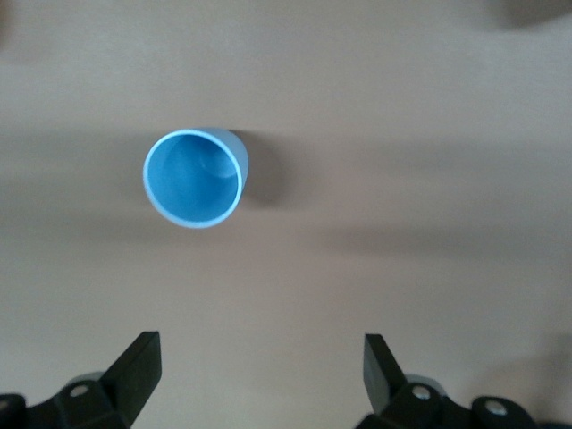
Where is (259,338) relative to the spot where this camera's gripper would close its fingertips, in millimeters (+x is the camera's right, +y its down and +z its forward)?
(-27, 101, 289)

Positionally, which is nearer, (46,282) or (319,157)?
(319,157)

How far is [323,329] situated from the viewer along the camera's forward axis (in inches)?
17.47

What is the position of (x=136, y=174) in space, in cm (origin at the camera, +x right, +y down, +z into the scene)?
(-16.9, -4.6, 38.4)

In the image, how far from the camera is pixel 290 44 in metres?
0.33

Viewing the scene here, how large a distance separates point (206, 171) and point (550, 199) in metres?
0.38

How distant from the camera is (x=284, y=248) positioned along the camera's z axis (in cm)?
40.6

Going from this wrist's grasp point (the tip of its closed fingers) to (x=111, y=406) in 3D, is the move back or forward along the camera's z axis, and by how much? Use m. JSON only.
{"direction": "back", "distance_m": 0.058}

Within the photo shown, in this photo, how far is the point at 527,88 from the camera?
33.5 centimetres

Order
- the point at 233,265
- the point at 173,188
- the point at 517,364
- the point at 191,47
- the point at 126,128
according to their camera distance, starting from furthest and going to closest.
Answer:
the point at 517,364 > the point at 233,265 > the point at 126,128 > the point at 191,47 > the point at 173,188

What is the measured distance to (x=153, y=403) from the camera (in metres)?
0.50

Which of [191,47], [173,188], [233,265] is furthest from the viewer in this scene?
[233,265]

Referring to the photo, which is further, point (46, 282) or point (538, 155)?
point (46, 282)

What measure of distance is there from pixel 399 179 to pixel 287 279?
174 mm

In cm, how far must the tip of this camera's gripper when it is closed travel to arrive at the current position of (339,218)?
24.3

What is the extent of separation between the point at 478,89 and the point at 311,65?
0.546 ft

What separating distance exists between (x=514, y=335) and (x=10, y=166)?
0.64m

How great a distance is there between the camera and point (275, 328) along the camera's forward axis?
17.57 inches

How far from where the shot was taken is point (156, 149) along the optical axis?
0.887ft

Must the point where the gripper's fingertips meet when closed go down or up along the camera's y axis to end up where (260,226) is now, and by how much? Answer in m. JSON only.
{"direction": "up", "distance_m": 0.047}

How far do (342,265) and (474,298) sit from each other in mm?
168

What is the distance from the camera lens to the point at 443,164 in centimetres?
36.4

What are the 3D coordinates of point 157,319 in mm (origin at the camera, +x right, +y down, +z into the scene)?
(-171, 136, 450)

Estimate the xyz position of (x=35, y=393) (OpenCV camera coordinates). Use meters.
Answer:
(-0.373, 0.262, 0.506)

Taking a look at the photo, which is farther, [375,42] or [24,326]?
[24,326]

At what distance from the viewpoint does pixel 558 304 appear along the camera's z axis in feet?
1.37

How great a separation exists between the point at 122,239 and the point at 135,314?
4.22 inches
